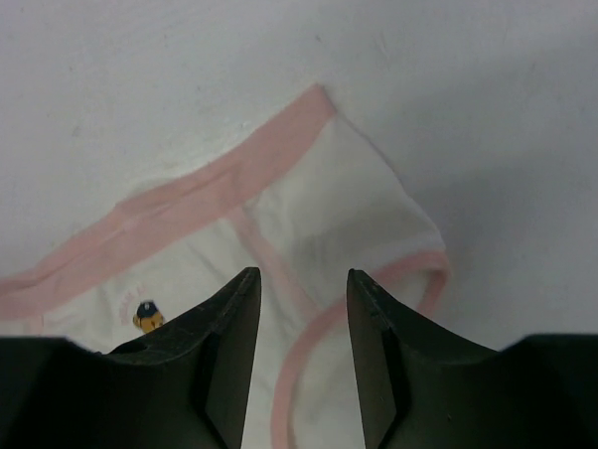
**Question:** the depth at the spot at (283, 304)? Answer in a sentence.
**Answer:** Seen from the camera, the spot at (283, 304) lies at a depth of 19.5 cm.

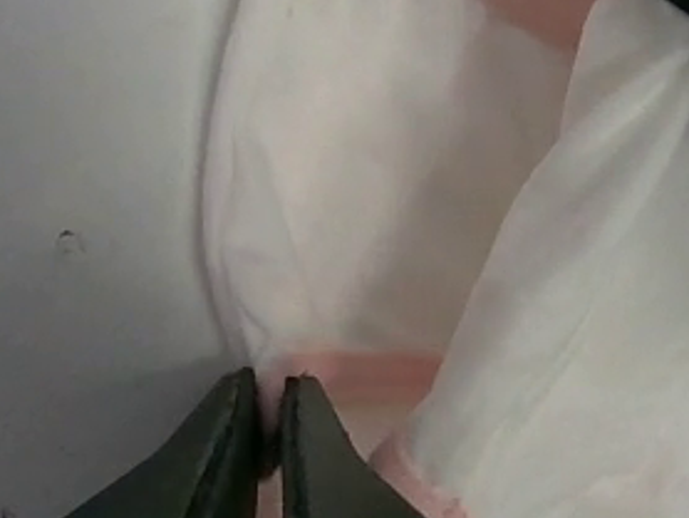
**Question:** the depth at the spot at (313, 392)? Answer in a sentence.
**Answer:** Seen from the camera, the spot at (313, 392) lies at a depth of 13.0 cm.

